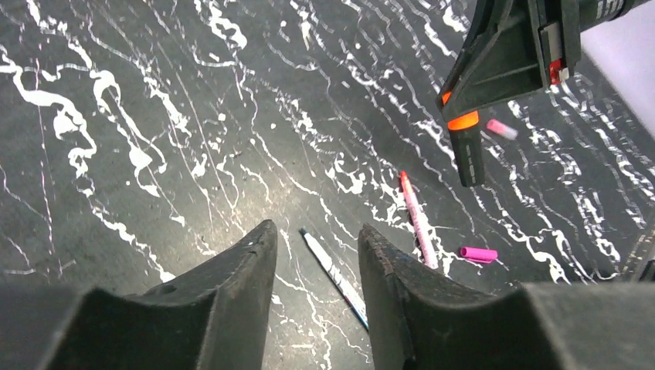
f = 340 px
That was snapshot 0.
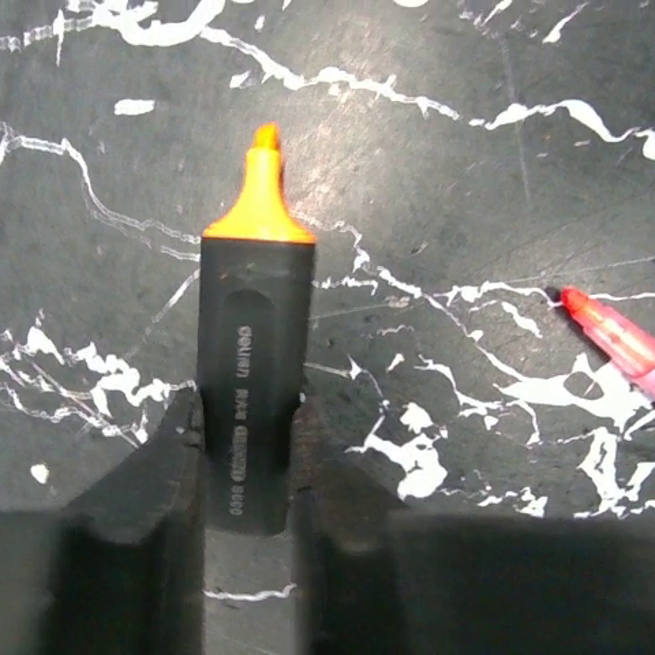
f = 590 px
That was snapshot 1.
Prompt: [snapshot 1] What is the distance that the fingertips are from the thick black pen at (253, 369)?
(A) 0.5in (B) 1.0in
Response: B

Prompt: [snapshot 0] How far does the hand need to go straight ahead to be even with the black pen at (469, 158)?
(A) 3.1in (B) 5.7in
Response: B

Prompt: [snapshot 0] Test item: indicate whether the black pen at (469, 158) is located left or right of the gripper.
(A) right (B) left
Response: A

